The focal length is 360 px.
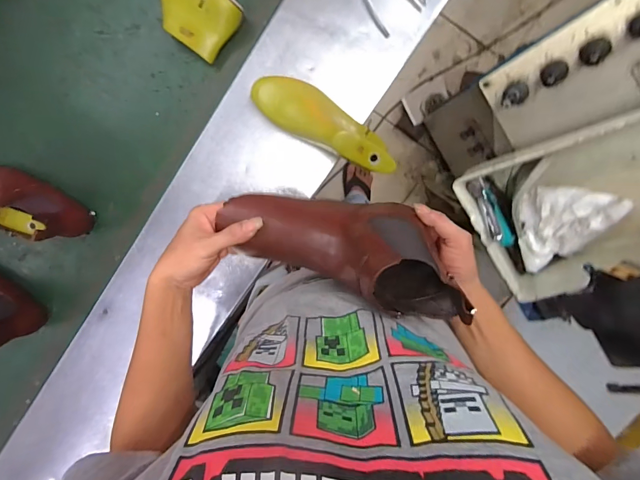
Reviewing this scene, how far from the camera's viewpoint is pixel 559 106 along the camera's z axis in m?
0.764

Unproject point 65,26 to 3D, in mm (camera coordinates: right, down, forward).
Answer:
(-512, -427, 673)

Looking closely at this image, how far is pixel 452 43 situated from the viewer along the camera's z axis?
4.848 ft

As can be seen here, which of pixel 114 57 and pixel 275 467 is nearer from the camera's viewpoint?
pixel 275 467

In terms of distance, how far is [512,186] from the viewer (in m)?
0.763

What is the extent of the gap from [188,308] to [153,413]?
0.128m

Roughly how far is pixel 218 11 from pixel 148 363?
587mm

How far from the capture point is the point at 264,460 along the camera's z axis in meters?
0.233

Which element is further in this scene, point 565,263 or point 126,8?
point 565,263

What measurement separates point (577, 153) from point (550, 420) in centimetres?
50.3

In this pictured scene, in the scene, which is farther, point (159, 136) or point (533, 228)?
point (533, 228)

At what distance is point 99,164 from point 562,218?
2.980ft

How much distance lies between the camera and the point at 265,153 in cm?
65.7

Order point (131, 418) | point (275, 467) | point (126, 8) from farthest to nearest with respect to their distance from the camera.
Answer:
1. point (126, 8)
2. point (131, 418)
3. point (275, 467)

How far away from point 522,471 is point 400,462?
70mm

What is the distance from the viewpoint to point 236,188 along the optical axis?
663 millimetres

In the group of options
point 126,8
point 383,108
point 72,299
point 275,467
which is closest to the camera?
point 275,467

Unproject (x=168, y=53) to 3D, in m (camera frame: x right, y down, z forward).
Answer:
(-0.295, -0.359, 0.667)

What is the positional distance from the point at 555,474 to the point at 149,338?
0.399 meters

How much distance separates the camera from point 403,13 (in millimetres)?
640

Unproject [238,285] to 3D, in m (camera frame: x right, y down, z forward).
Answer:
(-0.163, 0.090, 0.694)

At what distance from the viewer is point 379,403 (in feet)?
0.955

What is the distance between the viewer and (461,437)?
0.817ft
